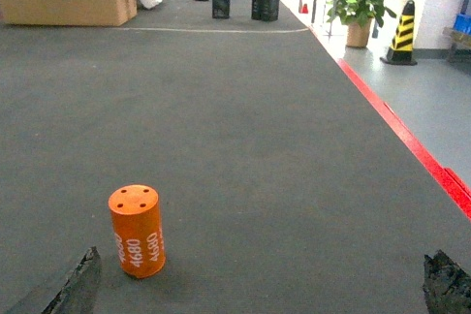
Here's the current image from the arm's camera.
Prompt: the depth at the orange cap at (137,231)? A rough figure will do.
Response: 34 centimetres

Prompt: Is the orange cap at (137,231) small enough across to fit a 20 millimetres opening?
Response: no

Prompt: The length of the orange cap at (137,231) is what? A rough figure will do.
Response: 9 centimetres

